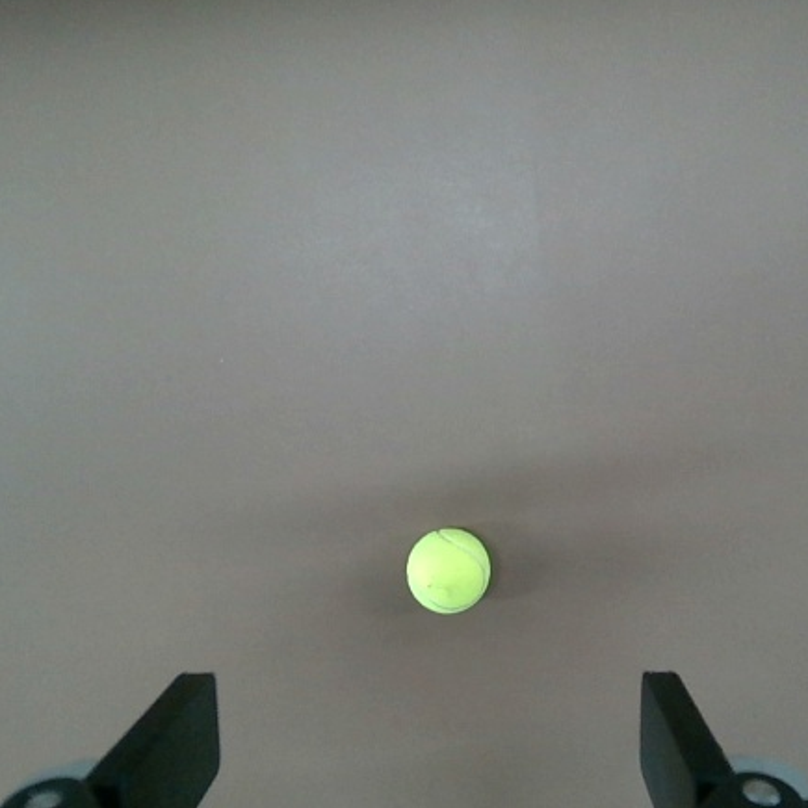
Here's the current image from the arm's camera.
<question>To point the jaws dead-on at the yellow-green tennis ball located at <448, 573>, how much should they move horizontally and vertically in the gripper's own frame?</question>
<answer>0.012 meters to the left and 0.092 meters down</answer>
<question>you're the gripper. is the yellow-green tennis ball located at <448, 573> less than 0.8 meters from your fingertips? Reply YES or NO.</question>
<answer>YES</answer>
